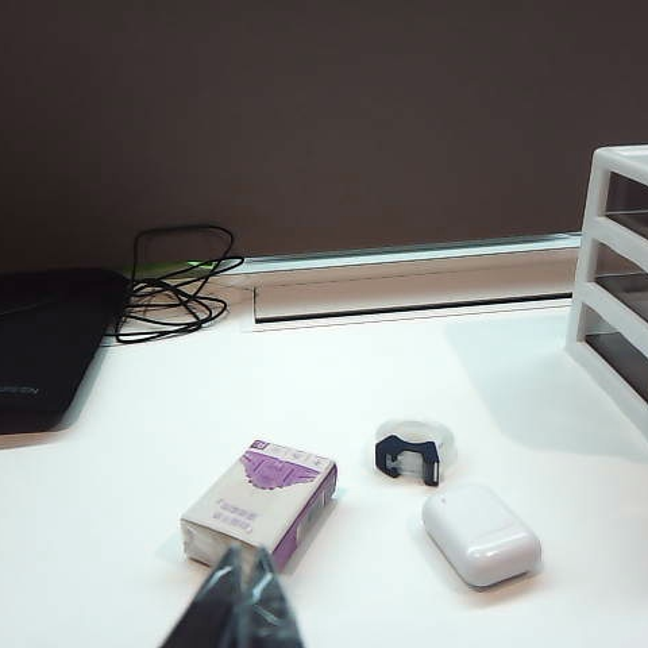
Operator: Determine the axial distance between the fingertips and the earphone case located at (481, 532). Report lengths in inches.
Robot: 5.8 in
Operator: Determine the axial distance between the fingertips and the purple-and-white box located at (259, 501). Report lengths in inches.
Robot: 6.5 in
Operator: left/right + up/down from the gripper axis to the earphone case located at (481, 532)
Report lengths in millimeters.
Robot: 92 mm right and 152 mm down
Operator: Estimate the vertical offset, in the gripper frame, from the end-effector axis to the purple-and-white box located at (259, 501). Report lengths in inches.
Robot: 5.9 in down
